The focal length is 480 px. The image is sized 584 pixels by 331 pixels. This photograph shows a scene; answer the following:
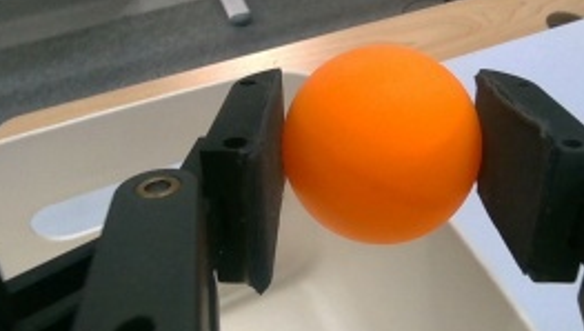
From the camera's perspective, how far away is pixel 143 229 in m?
0.070

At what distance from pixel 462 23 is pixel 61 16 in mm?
1533

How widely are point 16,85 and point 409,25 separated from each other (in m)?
1.324

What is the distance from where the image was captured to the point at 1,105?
4.632 feet

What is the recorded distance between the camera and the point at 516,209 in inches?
3.46

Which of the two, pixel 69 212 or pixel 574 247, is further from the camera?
pixel 69 212

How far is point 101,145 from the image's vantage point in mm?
191

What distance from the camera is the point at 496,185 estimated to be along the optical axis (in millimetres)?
97

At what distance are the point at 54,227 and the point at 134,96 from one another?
0.155 meters

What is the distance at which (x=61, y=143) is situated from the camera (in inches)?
7.24

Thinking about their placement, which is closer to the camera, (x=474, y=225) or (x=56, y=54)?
(x=474, y=225)

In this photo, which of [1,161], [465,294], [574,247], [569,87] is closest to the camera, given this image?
[574,247]

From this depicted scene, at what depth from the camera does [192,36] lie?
5.190ft

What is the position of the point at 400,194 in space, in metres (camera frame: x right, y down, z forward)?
(0.022, 0.006, 0.096)

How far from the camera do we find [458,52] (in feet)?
1.517

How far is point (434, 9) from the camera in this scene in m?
0.508

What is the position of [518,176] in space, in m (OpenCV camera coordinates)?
(0.043, 0.002, 0.087)

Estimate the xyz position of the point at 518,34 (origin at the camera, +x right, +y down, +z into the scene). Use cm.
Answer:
(23.8, -13.8, 47.8)

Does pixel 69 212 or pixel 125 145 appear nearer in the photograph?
pixel 125 145

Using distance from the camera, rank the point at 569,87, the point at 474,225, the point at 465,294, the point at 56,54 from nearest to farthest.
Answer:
1. the point at 465,294
2. the point at 474,225
3. the point at 569,87
4. the point at 56,54

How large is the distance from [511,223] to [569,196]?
0.015 m

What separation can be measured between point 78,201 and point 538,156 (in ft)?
1.024

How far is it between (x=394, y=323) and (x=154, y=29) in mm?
1553
